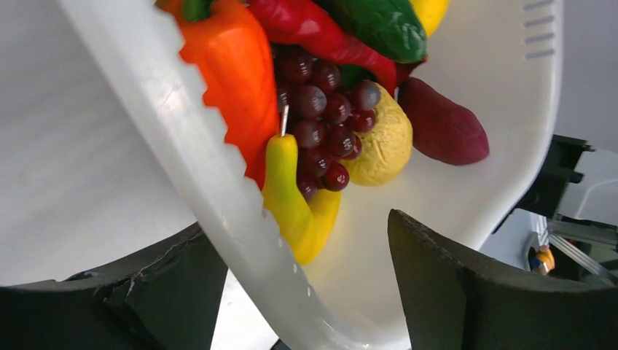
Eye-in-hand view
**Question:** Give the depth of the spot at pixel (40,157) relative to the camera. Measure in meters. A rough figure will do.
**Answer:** 0.17 m.

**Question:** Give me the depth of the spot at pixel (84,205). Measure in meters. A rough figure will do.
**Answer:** 0.19 m.

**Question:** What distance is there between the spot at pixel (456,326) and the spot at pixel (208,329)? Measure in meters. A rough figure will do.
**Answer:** 0.09 m.

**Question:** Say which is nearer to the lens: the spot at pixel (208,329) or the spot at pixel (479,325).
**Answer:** The spot at pixel (479,325).

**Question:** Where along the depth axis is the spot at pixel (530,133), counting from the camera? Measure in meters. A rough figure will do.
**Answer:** 0.25 m.

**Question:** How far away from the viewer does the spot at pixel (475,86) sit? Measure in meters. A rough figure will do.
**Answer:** 0.27 m.

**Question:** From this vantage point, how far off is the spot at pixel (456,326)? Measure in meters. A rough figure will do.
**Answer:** 0.08 m.

